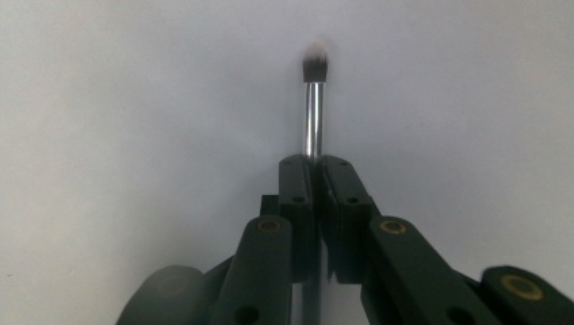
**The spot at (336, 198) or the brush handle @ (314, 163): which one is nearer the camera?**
the spot at (336, 198)

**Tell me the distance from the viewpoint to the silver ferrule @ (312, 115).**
0.098 metres

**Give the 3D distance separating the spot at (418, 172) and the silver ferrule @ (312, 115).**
0.044 metres

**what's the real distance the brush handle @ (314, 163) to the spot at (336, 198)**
0.024 metres

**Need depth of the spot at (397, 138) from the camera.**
0.102 metres

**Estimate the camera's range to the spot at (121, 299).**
0.123 metres

